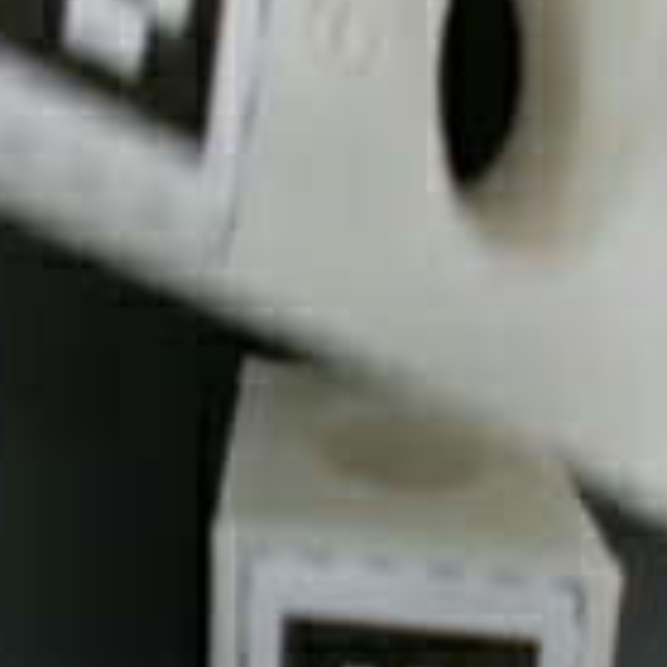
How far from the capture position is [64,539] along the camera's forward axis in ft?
0.28

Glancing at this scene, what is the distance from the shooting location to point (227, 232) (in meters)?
0.05

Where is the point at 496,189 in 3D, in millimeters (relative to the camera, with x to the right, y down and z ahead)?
(16, -8, 76)

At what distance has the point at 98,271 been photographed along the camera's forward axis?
83 mm

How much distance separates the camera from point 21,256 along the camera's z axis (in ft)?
0.27

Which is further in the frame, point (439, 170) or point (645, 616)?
point (645, 616)

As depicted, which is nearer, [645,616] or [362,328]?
[362,328]

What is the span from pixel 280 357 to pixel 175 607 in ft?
0.07

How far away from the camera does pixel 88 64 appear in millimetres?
52

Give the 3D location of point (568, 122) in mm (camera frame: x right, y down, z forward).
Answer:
(20, -10, 66)

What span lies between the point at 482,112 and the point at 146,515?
0.150ft

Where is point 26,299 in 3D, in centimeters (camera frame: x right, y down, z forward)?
(-3.4, -0.2, 8.3)

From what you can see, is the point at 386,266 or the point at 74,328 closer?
the point at 386,266

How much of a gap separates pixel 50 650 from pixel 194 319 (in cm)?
2.8

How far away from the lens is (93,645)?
8.9 centimetres

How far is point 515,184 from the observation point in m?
0.07

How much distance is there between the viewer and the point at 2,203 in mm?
82

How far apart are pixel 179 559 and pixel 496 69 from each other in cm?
4.7

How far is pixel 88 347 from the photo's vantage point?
0.08 meters
